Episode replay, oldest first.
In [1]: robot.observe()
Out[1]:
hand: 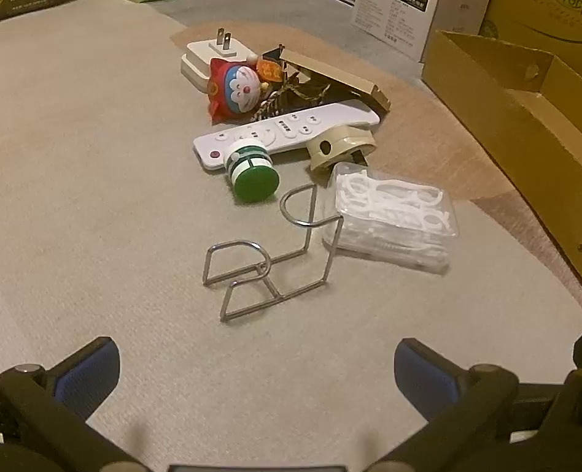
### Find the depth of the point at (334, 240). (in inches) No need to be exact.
About 11 inches.

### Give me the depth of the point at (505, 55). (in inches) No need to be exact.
About 20 inches.

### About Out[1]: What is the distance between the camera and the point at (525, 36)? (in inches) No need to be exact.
About 21 inches.

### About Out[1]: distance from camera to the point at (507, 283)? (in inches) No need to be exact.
About 12 inches.

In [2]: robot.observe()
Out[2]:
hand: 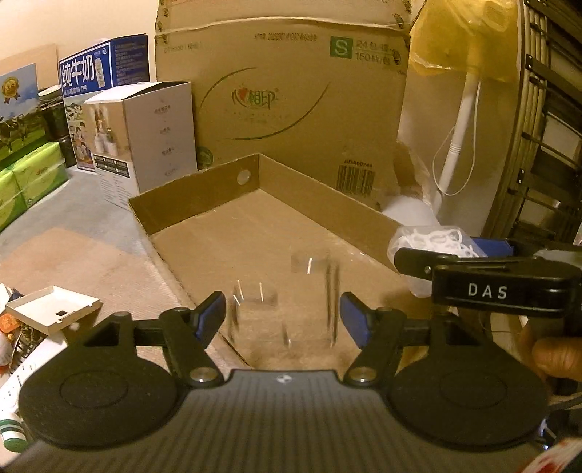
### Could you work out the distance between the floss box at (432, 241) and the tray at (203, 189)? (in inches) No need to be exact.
About 12 inches.

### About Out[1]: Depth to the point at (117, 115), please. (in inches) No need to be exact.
About 14 inches.

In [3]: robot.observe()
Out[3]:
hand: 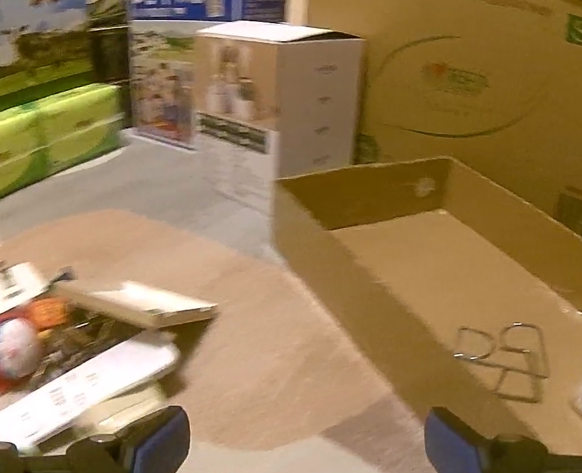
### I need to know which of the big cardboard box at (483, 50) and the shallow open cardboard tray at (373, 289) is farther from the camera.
The big cardboard box.

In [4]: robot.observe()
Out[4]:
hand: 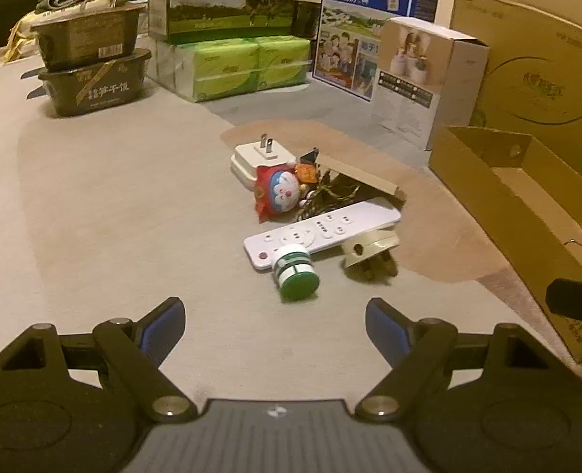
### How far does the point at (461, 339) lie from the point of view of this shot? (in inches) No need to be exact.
About 3 inches.

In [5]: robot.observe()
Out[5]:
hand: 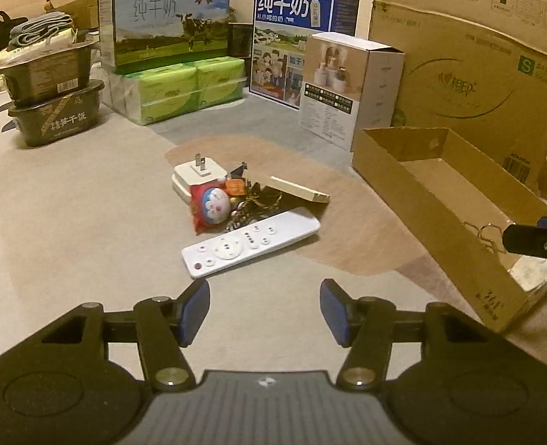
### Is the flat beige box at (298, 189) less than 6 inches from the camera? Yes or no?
No.

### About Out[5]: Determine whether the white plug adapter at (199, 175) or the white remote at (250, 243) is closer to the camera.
The white remote.

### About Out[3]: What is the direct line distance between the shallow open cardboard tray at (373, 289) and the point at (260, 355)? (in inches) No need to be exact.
About 4 inches.

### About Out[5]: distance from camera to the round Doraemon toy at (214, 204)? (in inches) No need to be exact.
About 13 inches.

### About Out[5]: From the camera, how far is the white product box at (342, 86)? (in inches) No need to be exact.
About 19 inches.

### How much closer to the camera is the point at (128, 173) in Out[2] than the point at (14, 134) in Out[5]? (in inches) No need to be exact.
7 inches.

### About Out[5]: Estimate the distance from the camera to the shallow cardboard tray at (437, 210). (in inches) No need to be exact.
About 13 inches.

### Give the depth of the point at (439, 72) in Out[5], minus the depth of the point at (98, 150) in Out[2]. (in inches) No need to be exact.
5 inches.

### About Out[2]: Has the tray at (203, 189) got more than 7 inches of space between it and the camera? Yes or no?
Yes.

